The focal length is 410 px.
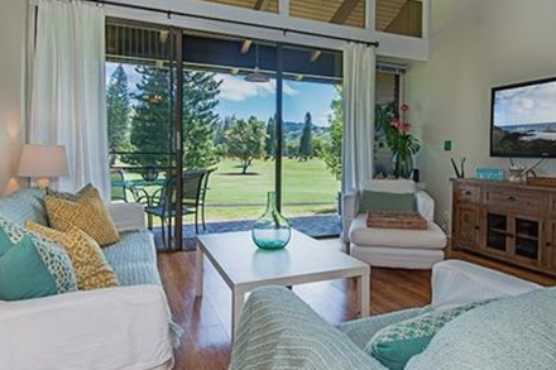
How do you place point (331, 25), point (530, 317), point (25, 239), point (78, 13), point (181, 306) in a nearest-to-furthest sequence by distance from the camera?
1. point (530, 317)
2. point (25, 239)
3. point (181, 306)
4. point (78, 13)
5. point (331, 25)

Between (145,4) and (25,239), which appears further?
(145,4)

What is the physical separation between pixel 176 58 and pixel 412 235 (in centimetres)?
282

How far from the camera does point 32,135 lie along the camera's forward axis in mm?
3577

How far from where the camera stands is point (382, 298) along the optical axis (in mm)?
2899

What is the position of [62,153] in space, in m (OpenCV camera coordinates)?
(-1.62, -0.24, 3.18)

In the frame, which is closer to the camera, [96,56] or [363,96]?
[96,56]

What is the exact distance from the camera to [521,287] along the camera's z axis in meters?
1.43

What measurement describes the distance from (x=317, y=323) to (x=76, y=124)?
3366 mm

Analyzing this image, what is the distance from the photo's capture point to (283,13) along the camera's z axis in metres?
4.46

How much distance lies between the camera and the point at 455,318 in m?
0.84

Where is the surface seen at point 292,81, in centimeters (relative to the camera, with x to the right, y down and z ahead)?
(18, -121, 475)

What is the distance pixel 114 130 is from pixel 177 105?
0.64 meters

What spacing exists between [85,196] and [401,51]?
13.4ft

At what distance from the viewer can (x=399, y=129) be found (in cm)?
511

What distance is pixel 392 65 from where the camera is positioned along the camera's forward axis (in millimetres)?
5494

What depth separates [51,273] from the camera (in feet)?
4.40

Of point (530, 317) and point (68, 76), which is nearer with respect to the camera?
point (530, 317)

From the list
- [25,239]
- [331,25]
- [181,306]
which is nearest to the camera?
[25,239]

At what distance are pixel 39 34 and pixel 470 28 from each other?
4.37 meters

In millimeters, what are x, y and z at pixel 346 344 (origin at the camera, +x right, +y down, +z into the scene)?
(162, 370, 953)

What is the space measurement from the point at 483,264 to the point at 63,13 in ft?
14.4

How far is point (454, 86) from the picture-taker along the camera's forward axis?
15.8 feet
